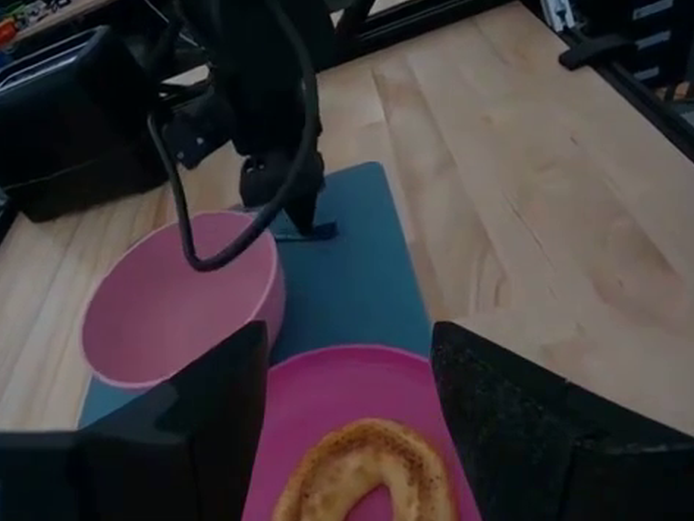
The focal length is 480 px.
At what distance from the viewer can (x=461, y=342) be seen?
9.4 centimetres

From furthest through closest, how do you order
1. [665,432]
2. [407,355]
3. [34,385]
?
[34,385] > [407,355] > [665,432]

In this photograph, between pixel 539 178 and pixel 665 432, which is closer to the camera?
pixel 665 432

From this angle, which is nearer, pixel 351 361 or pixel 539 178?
pixel 351 361

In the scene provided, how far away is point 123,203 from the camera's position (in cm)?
57.1

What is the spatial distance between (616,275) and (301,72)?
237mm

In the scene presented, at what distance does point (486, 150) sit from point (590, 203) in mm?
107

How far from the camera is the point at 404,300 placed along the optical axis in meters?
0.35

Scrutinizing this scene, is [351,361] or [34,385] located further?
[34,385]

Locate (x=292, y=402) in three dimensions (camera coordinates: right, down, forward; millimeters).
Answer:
(-36, 92, 305)

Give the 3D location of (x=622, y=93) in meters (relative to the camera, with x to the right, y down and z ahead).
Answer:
(0.242, -0.147, 0.434)

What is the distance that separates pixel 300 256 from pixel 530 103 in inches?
10.37

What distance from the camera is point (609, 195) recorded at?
363 millimetres

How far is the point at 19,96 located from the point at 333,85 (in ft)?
1.18

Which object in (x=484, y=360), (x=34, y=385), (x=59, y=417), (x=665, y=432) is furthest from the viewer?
(x=34, y=385)

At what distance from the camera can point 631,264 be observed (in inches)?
12.59

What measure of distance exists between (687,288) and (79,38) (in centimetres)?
63.1

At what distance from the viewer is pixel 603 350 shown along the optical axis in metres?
0.29

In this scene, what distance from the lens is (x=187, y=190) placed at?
1.793 feet

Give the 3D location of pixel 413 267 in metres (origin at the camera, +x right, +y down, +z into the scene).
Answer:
(0.049, 0.006, 0.368)

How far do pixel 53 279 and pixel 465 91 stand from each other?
494mm

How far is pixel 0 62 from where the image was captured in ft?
8.08

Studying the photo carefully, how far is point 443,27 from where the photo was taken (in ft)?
2.04
